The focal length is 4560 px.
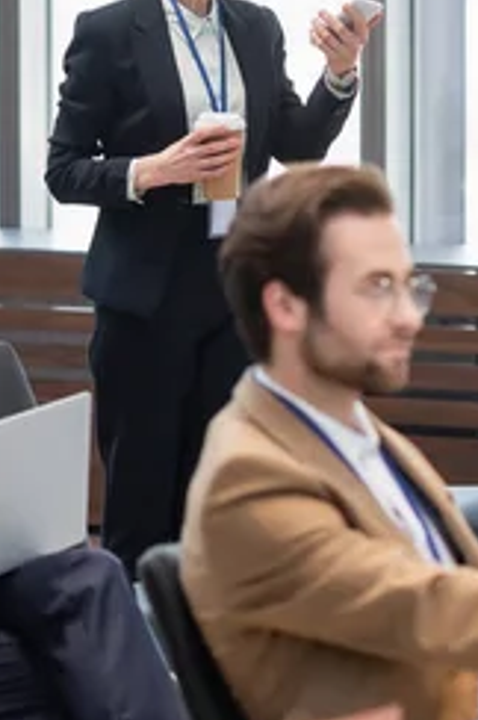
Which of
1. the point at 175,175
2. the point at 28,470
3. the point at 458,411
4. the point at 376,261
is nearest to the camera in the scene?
the point at 376,261

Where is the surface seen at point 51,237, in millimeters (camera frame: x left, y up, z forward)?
(531, 347, 12900)

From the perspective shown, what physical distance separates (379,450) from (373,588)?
44 cm

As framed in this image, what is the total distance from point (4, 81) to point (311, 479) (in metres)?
9.17

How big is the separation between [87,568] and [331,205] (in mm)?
1436

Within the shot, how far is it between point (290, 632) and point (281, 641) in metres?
0.03

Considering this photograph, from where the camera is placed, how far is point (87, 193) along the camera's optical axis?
8.52 metres

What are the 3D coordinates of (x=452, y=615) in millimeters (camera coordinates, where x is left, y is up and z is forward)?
(-202, -241, 4326)

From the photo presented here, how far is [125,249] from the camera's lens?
8.59 meters

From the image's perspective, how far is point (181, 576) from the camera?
14.7 ft

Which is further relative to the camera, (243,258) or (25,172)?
(25,172)

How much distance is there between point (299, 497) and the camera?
14.4 ft

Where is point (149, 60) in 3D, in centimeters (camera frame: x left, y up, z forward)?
(17, 57, 866)

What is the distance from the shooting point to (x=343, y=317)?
4.45 meters

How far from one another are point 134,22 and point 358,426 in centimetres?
419

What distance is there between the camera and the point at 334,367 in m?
4.47

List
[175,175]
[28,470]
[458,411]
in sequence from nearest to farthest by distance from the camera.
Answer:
[28,470] < [175,175] < [458,411]

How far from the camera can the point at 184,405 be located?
8528 millimetres

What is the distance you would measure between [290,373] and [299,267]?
0.37 ft

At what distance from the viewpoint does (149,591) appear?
444cm

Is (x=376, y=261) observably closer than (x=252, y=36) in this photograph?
Yes

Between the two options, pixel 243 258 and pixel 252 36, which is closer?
pixel 243 258

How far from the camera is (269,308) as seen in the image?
4494mm
